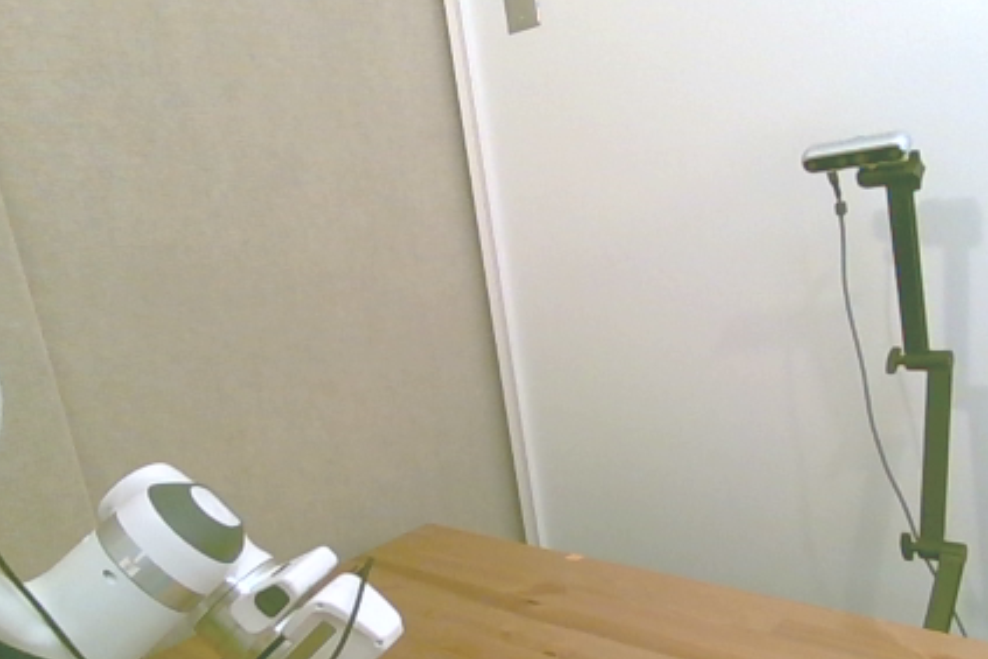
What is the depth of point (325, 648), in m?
0.764
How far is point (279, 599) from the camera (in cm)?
74.4
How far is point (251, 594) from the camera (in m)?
0.753
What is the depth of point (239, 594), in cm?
76.0
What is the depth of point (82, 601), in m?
0.660
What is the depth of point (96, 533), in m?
0.682
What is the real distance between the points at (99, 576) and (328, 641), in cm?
18.4
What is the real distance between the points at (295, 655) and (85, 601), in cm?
18.0
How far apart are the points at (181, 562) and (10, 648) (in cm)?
12.0
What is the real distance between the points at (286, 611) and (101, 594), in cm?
13.9
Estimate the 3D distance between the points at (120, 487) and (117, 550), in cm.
10.8
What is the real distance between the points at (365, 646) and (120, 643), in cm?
18.1
